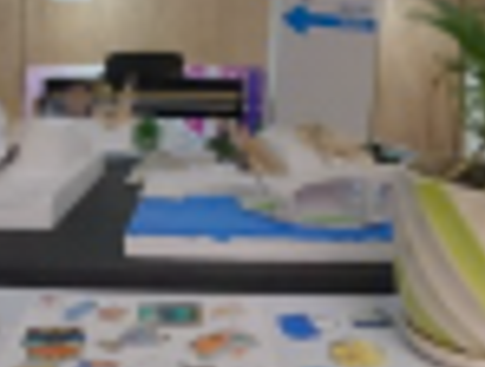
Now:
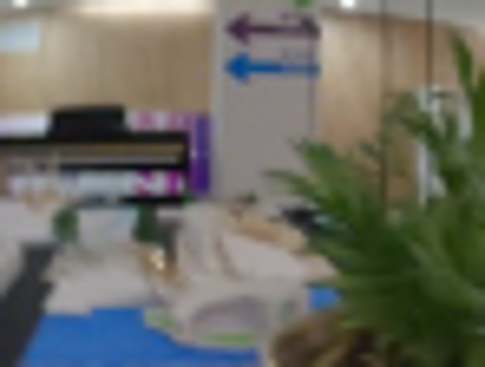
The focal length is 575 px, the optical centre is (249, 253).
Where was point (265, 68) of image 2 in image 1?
[323, 21]
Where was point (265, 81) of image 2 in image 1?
[323, 34]
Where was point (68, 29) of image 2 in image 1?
out of view
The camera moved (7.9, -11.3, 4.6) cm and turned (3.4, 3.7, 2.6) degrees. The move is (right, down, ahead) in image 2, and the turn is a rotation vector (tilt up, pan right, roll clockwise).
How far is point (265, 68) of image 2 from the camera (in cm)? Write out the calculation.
Match in image 1: (323, 21)
Lens distortion: too large to triangulate
Depth ≈ 332.0 cm
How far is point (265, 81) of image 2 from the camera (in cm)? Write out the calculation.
Match in image 1: (323, 34)
Lens distortion: too large to triangulate
Depth ≈ 334.4 cm
